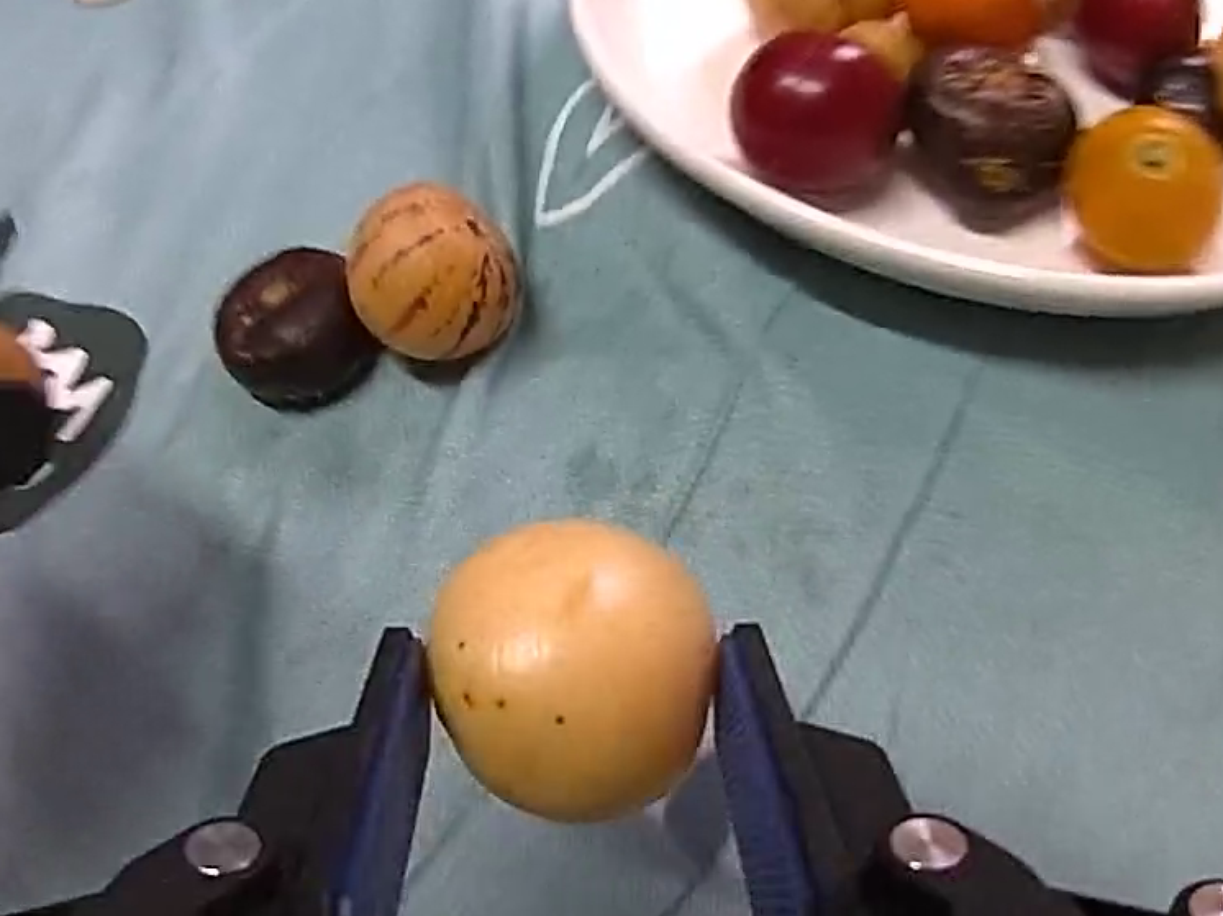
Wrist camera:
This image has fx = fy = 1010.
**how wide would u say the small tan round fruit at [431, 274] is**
0.042 meters

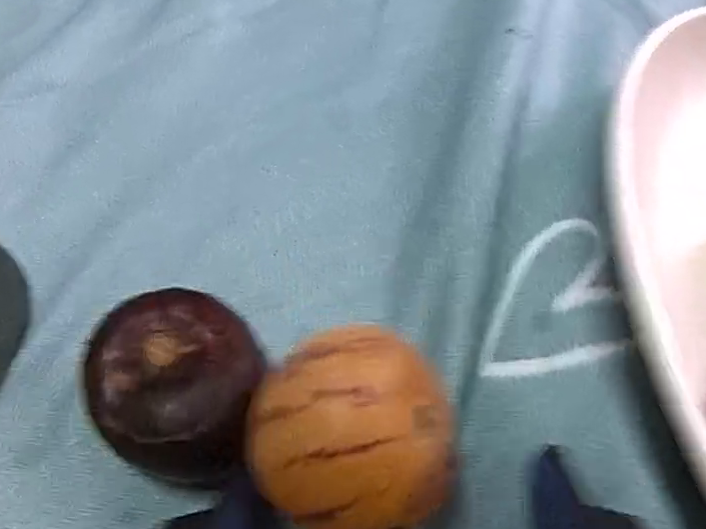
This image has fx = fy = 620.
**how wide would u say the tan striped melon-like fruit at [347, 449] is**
0.037 meters

